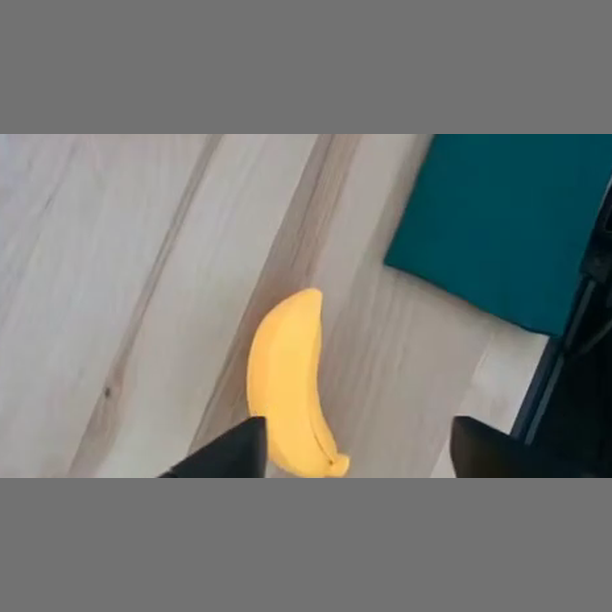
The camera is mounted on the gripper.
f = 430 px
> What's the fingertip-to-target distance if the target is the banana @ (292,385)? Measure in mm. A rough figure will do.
Distance is 94 millimeters.
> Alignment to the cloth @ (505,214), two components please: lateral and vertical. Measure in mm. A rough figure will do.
Move 94 millimeters right and 53 millimeters up.
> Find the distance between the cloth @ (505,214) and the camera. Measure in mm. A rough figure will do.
244 millimeters.
